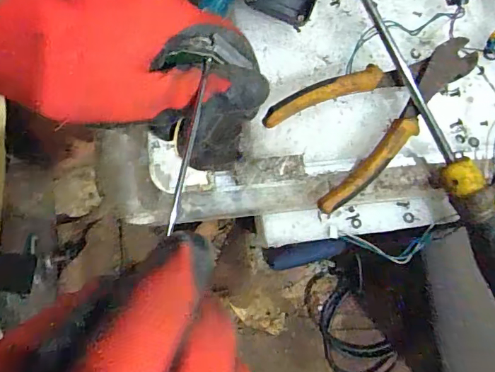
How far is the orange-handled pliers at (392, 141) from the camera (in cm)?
33.6
